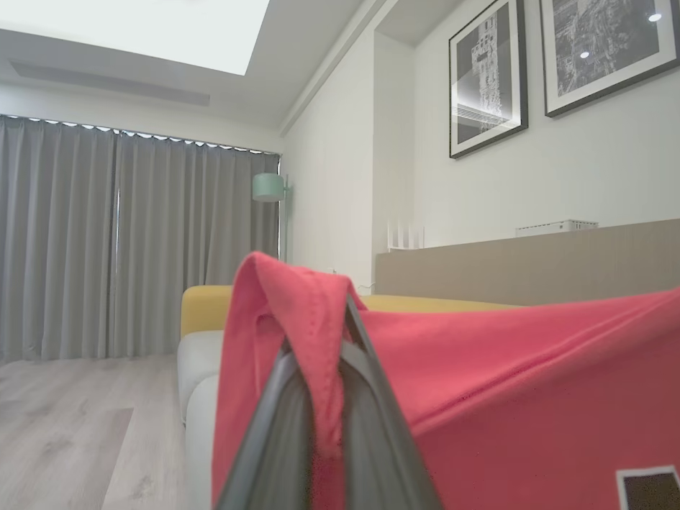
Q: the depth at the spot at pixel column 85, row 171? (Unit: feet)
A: 9.8 ft
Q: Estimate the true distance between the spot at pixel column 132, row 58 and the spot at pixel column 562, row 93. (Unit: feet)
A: 9.4 ft
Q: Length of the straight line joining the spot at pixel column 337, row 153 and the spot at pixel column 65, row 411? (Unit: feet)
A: 7.2 ft
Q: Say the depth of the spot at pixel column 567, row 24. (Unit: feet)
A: 4.1 ft
